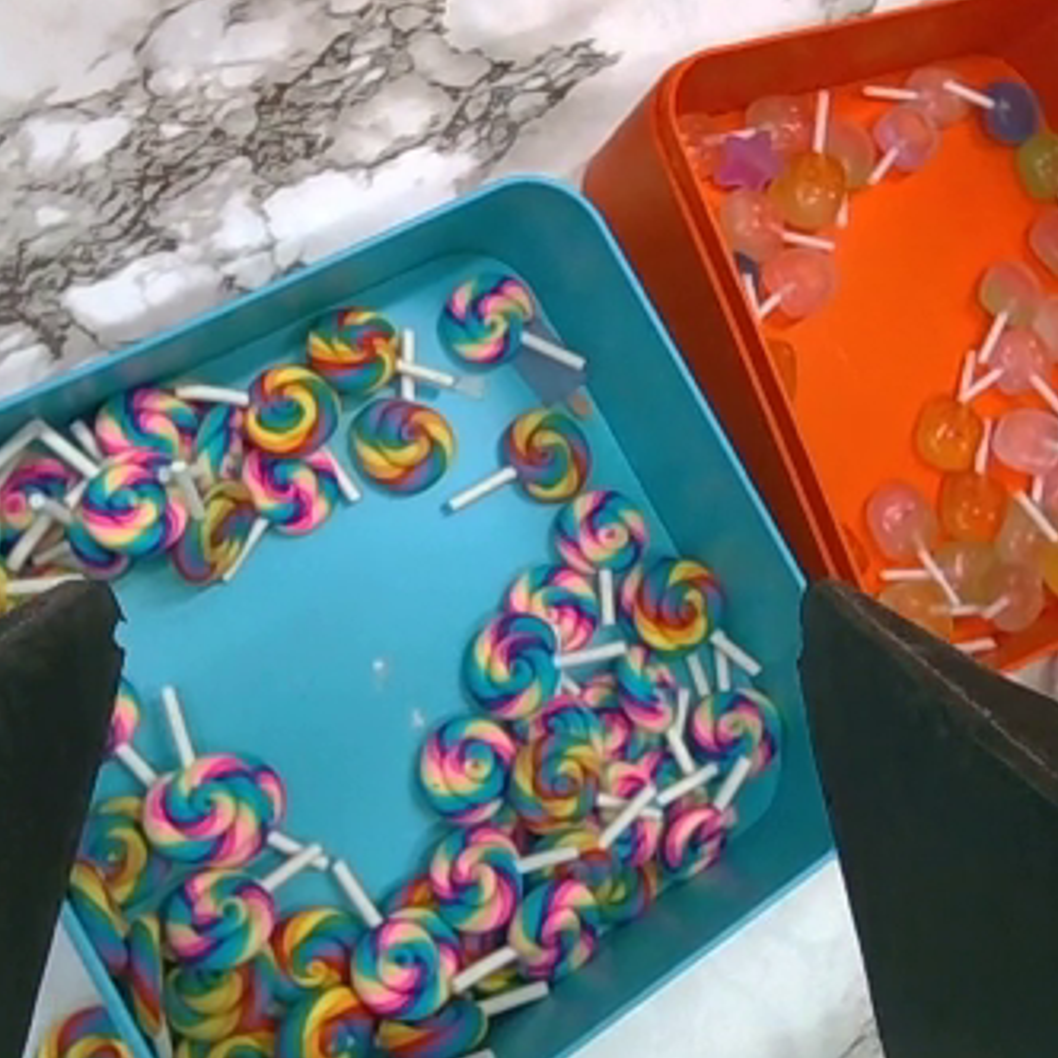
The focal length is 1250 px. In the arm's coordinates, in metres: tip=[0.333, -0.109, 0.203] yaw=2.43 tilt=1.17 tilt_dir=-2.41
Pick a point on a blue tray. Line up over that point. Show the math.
Blue tray: pixel (317, 664)
Spot straight below the gripper: (271, 717)
Offset right in the image ~ 0.011 m
Offset up in the image ~ 0.013 m
Image right, in the arm's axes = (cos(yaw), sin(yaw)) = (cos(2.43), sin(2.43)) = (-0.757, 0.653)
Image up, in the arm's axes = (-sin(yaw), cos(yaw)) = (-0.653, -0.757)
Move = offset right * image right + offset up * image up = 0.011 * (-0.757, 0.653) + 0.013 * (-0.653, -0.757) = (-0.017, -0.003) m
Target = tip + move = (0.333, -0.109) + (-0.017, -0.003) = (0.316, -0.112) m
Distance to move = sqrt((-0.017)**2 + (-0.003)**2) = 0.017 m
Lined up before the move (within 0.02 m)? 0.017 < 0.02, so yes
